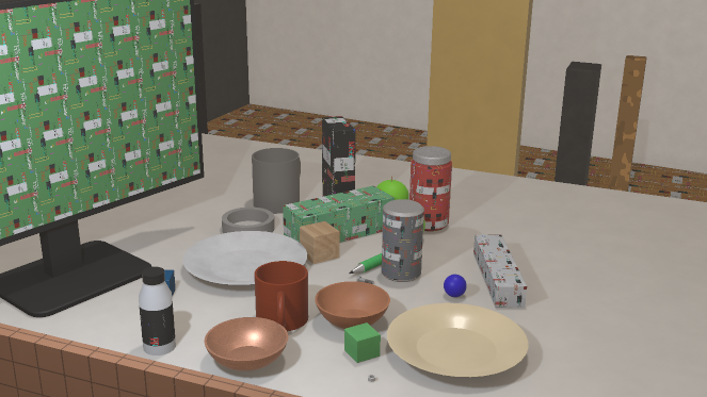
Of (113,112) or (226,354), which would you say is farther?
(113,112)

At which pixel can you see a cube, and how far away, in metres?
[320, 242], 1.438 metres

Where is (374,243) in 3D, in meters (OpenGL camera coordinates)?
(0.038, -0.080, -1.527)

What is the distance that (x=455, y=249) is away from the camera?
1.51 meters

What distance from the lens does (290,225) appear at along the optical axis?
1.51 metres

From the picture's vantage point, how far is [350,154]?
157.7 cm

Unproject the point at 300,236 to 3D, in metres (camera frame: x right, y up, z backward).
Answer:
(-0.092, -0.066, -1.472)

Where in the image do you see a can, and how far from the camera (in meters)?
(402, 240), 1.357 meters

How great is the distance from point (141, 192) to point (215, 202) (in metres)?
0.26

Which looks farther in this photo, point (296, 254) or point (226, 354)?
point (296, 254)

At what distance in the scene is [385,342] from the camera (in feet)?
4.00

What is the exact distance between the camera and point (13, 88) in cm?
122.4

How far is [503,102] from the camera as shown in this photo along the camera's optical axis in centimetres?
290.4

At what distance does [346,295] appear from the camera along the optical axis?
1304 mm

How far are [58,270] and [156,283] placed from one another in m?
0.31

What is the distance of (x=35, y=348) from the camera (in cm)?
95.0

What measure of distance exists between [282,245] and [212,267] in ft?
0.43

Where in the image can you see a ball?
[454, 285]

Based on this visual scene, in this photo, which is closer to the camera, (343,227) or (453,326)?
(453,326)

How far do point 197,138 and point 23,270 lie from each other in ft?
1.20
